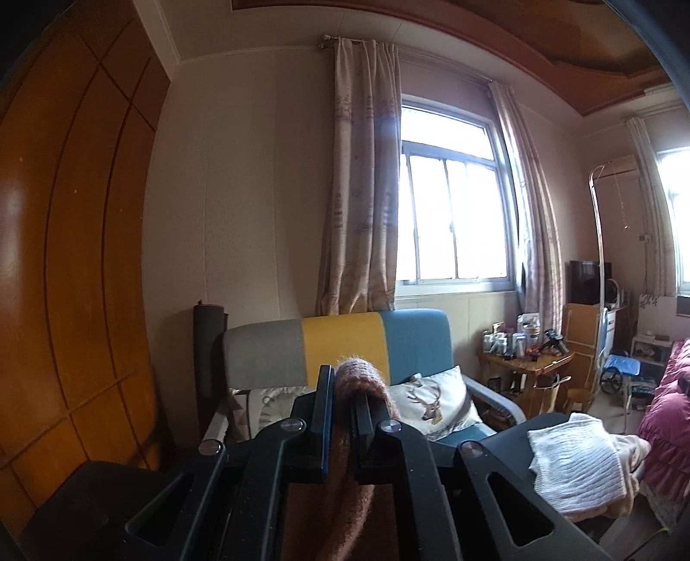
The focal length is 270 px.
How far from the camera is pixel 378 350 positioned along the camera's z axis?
3.931ft

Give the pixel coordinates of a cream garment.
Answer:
[632, 451]

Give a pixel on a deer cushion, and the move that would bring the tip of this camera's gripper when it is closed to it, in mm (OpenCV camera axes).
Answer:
(431,399), offset (409, 405, 921)

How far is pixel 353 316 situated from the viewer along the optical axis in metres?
1.266

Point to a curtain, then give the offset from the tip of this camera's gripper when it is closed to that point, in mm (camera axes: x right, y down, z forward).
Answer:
(362, 194), offset (121, -561, 1121)

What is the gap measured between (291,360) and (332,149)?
1.159 meters

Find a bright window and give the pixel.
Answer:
[451, 216]

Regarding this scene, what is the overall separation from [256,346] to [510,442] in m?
1.075

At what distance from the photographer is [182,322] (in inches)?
49.43

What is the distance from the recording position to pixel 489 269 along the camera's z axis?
5.531 feet

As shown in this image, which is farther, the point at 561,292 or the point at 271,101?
the point at 561,292

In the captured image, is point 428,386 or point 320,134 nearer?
point 428,386

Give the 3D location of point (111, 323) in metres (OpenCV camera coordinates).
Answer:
(-1.028, 0.106, 0.865)

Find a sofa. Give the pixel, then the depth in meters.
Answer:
(341, 341), 1.181 meters

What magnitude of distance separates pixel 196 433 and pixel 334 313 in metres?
1.125

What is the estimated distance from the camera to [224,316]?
1.248m

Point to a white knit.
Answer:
(576, 464)

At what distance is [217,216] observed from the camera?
126.0 cm

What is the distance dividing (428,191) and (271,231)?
3.381 ft

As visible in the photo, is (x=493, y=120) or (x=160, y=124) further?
(x=493, y=120)

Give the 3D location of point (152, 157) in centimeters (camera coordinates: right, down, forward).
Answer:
(-112.7, -85.9, 113.1)

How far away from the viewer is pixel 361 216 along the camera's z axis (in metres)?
1.264

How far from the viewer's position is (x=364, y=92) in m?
1.189
